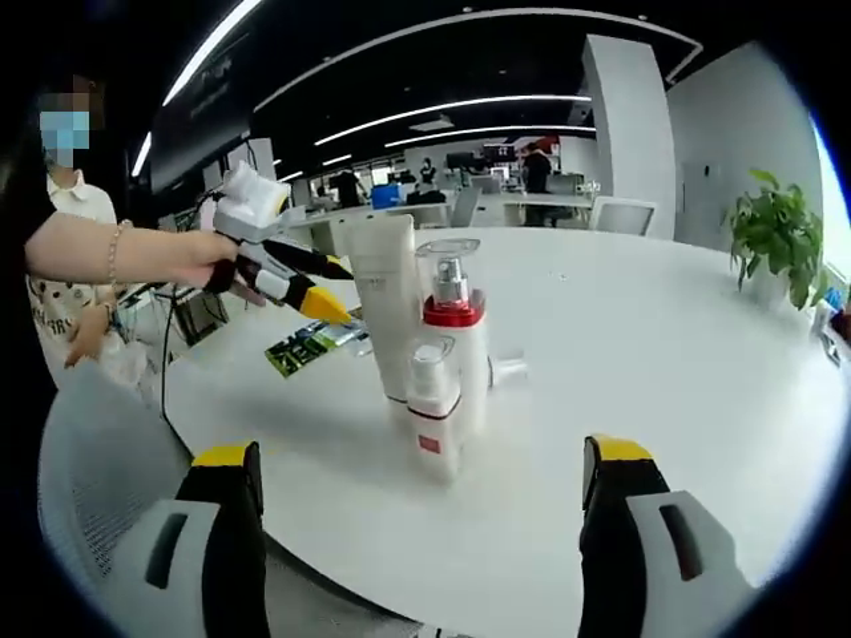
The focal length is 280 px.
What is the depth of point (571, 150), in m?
4.483
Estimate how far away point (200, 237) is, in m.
0.215
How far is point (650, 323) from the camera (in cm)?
33.5
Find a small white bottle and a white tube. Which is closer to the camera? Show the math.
Small white bottle: pixel (432, 379), depth ~ 15.2 cm
White tube: pixel (379, 242), depth ~ 18.7 cm
Depths: 15.2 < 18.7
Answer: small white bottle
